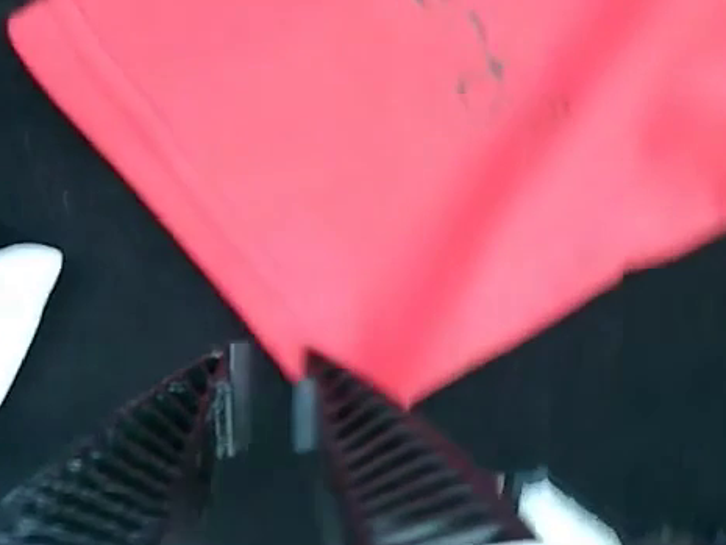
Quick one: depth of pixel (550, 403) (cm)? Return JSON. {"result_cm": 22.6}
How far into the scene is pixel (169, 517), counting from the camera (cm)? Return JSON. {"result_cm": 8.7}
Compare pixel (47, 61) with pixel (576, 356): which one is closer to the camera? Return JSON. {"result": "pixel (47, 61)"}
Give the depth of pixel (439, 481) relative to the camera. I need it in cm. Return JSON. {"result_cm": 9.6}
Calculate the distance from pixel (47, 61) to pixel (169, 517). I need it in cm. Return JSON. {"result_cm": 13.6}
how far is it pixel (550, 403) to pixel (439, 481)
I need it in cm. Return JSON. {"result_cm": 13.9}
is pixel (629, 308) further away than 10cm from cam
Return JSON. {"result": true}
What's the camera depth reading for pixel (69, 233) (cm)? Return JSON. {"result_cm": 20.2}
